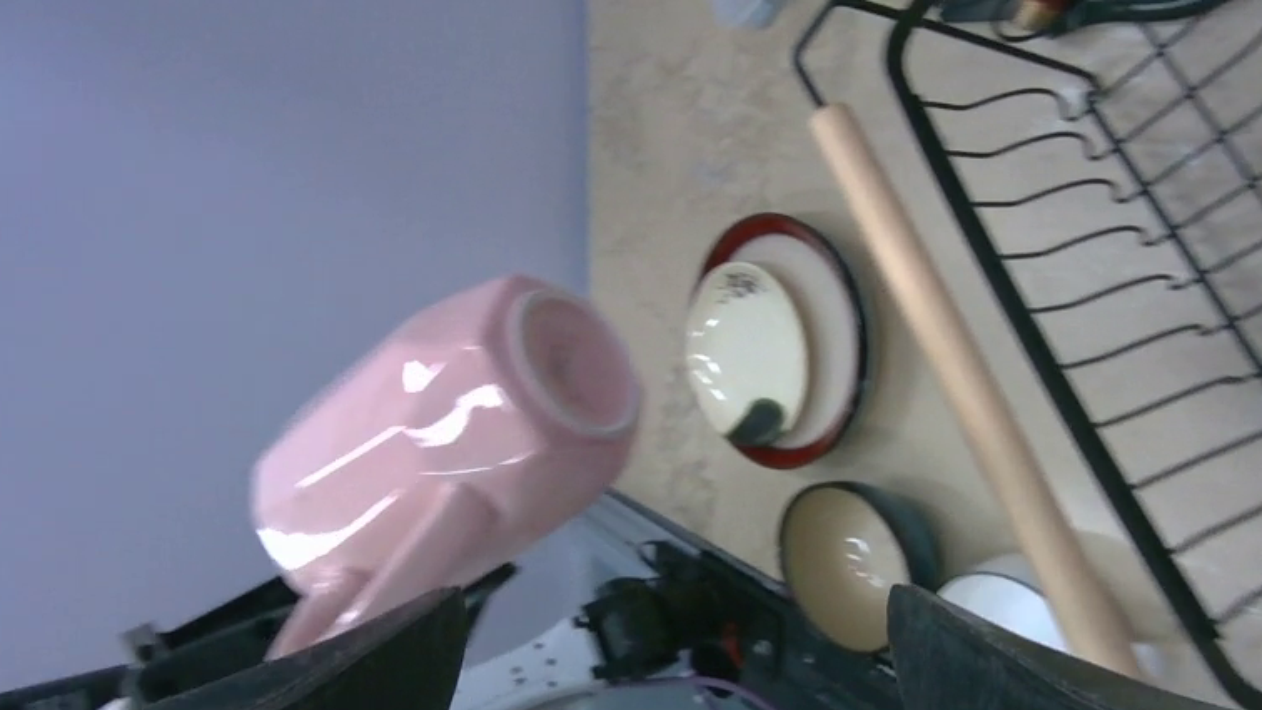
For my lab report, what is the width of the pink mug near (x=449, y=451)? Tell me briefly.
Approximately 0.071 metres.
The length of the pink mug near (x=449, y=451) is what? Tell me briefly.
Around 0.128 metres, longest side.
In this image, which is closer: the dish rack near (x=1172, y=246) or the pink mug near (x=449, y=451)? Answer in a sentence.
The pink mug is the nearer one.
